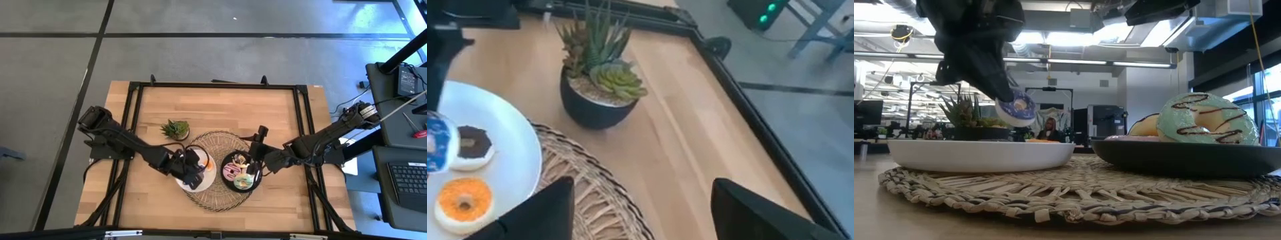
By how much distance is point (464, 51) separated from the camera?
459 mm

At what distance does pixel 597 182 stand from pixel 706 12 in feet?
10.89

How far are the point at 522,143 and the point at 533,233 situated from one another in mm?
310

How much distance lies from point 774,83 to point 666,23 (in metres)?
2.40

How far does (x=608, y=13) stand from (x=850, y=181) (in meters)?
2.42

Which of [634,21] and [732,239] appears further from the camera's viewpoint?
[634,21]

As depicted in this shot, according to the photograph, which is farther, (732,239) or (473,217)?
(473,217)

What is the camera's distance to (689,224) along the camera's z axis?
0.40 m

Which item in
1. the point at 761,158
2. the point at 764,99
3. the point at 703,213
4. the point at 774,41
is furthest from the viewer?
the point at 774,41

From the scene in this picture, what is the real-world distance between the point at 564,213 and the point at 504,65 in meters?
0.43

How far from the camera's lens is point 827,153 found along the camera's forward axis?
2459 millimetres

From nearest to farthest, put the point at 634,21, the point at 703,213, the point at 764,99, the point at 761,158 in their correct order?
the point at 703,213
the point at 761,158
the point at 634,21
the point at 764,99

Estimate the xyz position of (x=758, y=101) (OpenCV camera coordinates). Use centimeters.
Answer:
(85.9, -12.9, 261.5)

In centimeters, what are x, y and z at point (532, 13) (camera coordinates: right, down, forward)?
(-18.5, -18.0, 58.5)

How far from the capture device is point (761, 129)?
1.908 feet

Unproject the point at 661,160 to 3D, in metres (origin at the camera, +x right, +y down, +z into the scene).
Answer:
(0.027, 0.053, 0.457)

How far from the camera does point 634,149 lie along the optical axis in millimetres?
452

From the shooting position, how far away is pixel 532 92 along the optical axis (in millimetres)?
453

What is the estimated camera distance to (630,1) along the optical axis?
0.73 metres

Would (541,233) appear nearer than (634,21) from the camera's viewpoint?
Yes

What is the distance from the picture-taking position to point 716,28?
3255mm

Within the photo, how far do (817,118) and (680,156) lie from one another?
2659 mm

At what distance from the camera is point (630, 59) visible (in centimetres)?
60.6
